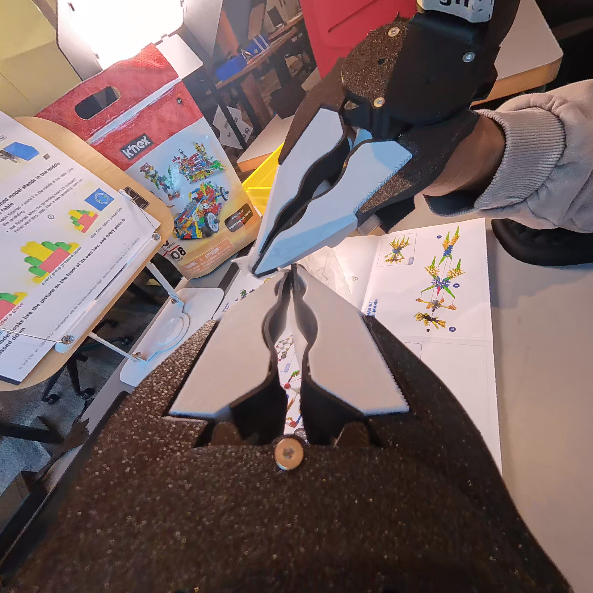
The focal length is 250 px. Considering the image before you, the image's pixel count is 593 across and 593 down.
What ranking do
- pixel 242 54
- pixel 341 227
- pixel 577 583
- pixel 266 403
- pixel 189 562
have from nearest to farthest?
pixel 189 562 < pixel 266 403 < pixel 341 227 < pixel 577 583 < pixel 242 54

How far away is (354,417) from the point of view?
6.4cm

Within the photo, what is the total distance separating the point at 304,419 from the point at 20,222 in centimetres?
43.5

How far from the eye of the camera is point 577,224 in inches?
8.37

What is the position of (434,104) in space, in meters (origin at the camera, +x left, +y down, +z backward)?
(-0.067, -0.094, -0.121)

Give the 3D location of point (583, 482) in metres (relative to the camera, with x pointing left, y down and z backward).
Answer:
(-0.214, 0.139, -0.186)

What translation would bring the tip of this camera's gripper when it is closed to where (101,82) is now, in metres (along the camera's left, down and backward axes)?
(0.284, -0.298, -0.209)

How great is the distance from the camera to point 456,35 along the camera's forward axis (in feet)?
0.404

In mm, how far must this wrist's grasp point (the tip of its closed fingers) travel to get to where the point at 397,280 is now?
252

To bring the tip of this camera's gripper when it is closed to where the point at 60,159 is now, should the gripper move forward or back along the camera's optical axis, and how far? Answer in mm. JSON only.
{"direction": "forward", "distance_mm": 207}

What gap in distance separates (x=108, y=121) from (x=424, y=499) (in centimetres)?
57.0

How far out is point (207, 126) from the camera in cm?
44.7

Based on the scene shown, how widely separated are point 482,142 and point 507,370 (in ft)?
0.689

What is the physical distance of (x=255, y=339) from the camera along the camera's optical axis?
86 mm

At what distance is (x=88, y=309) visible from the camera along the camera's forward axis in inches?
13.19

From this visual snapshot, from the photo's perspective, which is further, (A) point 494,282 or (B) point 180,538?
(A) point 494,282

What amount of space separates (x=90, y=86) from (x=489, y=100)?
682mm

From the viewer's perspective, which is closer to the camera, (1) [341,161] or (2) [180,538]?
(2) [180,538]

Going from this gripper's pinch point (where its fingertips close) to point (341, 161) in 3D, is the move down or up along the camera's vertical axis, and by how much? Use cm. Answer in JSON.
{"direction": "up", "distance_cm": 6.5}

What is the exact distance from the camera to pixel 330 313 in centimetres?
9.9

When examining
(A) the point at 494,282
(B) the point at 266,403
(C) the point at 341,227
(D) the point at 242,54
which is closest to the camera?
(B) the point at 266,403

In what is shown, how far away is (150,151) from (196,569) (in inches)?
21.99

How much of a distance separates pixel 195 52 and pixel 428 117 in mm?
701

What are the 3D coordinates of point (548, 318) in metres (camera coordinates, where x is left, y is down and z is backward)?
(-0.260, 0.022, -0.257)

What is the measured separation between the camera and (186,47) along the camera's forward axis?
21.68 inches

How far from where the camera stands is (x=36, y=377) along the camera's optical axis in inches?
12.00
